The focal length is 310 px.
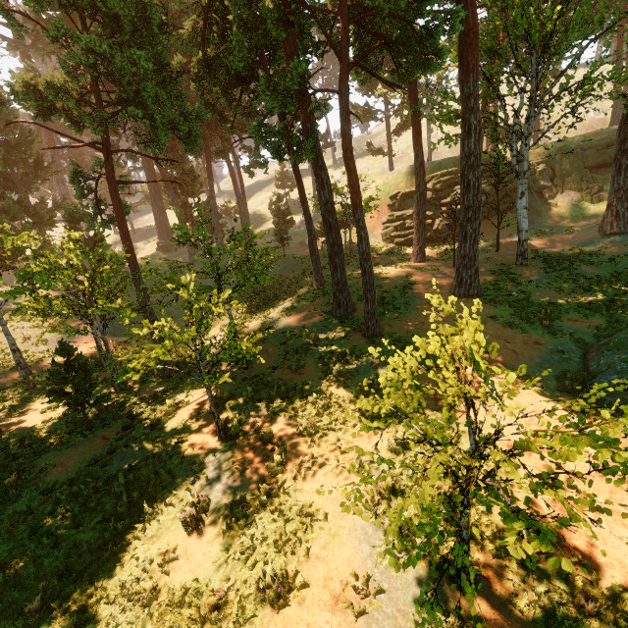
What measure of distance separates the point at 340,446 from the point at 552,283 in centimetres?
1626

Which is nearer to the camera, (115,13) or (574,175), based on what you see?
(115,13)

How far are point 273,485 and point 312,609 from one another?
2.84 metres

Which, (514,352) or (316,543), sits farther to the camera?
(514,352)

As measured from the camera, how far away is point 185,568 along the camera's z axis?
686cm

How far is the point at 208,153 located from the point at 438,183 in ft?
78.9

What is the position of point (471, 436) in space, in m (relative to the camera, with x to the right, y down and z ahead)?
(2.48, 1.92, 4.94)

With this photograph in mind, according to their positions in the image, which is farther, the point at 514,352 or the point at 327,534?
the point at 514,352

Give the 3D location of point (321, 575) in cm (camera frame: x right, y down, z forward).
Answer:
(15, 530, 637)

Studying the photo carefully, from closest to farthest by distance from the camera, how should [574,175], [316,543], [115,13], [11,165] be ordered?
[316,543] < [115,13] < [11,165] < [574,175]

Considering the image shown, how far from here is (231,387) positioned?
1427cm

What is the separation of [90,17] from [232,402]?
18.0 m

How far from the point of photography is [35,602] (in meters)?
6.50

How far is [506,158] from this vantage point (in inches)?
1367

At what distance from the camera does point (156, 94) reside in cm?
1436

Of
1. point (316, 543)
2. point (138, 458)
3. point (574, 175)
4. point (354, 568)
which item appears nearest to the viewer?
point (354, 568)

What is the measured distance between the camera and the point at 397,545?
363 centimetres

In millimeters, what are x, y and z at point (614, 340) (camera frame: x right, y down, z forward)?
(10730, 928, 11203)

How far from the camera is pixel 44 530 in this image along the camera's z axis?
8.36 m

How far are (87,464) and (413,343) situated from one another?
13.4m

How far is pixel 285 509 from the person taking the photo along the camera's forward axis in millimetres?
7711

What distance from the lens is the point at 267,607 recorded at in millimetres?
5957

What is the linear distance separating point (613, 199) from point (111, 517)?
34011 millimetres
